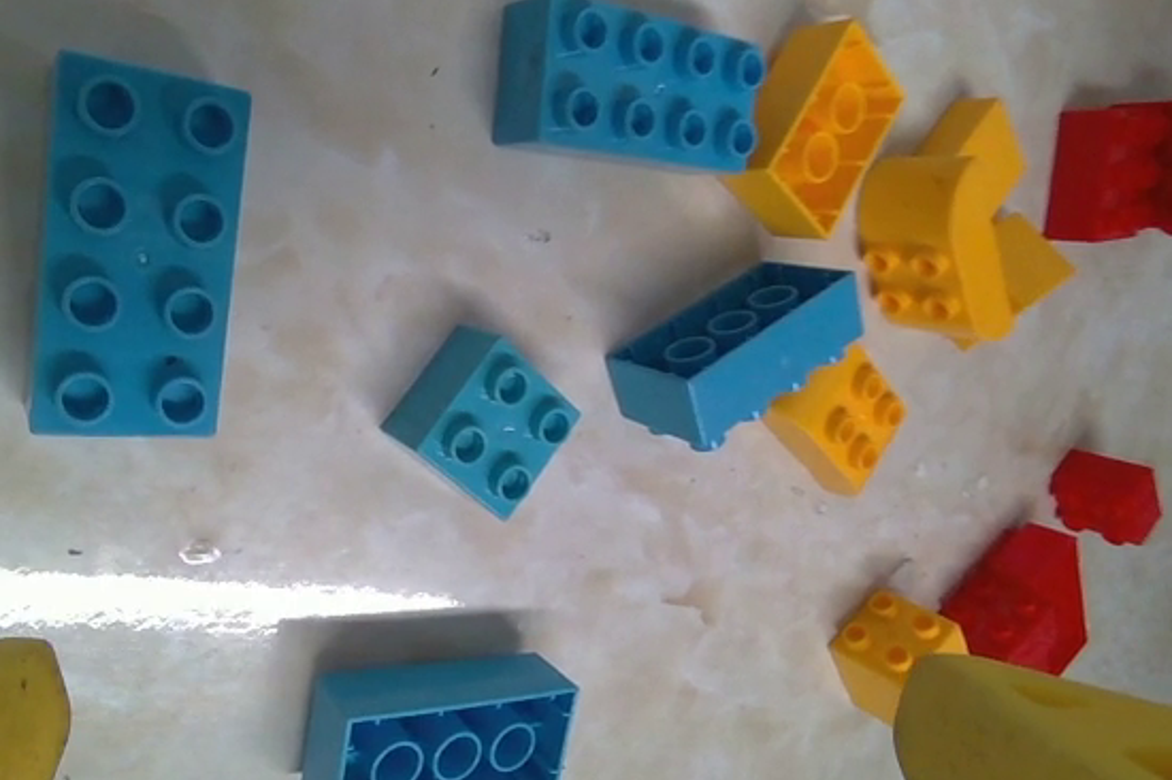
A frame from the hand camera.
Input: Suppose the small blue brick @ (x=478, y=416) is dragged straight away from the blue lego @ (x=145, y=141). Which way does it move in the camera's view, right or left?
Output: right
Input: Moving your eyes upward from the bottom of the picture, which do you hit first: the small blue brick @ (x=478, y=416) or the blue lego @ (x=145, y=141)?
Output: the small blue brick
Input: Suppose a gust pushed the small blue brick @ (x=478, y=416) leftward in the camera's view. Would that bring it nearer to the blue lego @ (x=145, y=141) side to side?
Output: yes
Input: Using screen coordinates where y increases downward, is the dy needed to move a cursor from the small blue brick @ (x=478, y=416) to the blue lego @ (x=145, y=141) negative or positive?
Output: negative
